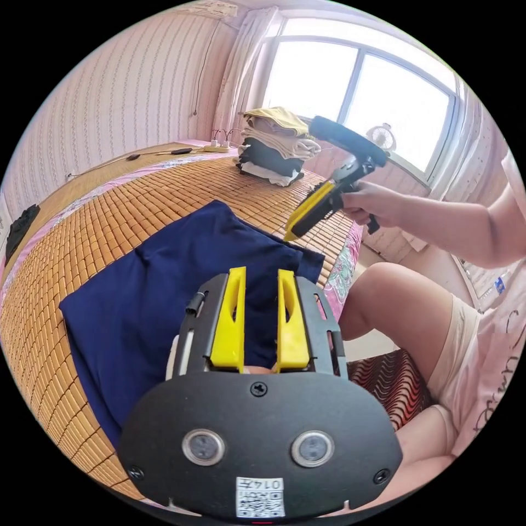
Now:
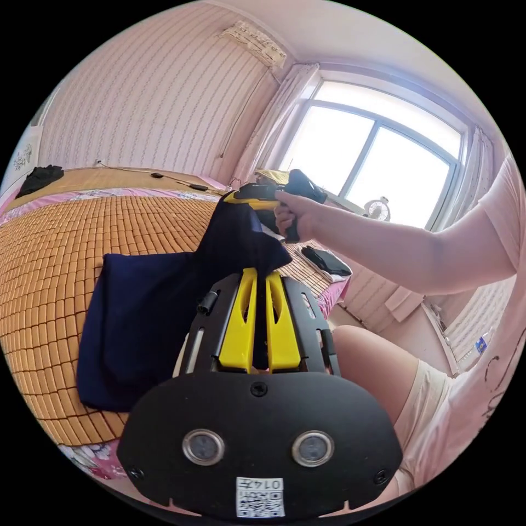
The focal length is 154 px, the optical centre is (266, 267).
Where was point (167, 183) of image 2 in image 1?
[146, 160]
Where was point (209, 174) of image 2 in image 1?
[187, 135]
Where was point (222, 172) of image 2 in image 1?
[201, 128]
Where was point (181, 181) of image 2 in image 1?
[160, 152]
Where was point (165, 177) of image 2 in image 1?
[142, 155]
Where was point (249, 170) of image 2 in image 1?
[229, 117]
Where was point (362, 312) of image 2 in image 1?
[379, 244]
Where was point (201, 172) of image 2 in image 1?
[178, 136]
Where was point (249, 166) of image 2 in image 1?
[229, 114]
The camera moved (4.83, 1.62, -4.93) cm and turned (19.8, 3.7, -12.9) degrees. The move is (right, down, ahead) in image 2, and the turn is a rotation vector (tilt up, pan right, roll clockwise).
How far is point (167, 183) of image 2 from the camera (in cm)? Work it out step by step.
Match in image 1: (146, 160)
Lens distortion: too large to triangulate
Estimated depth ≈ 106.4 cm
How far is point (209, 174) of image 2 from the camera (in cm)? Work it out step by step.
Match in image 1: (187, 135)
Lens distortion: too large to triangulate
Estimated depth ≈ 213.5 cm
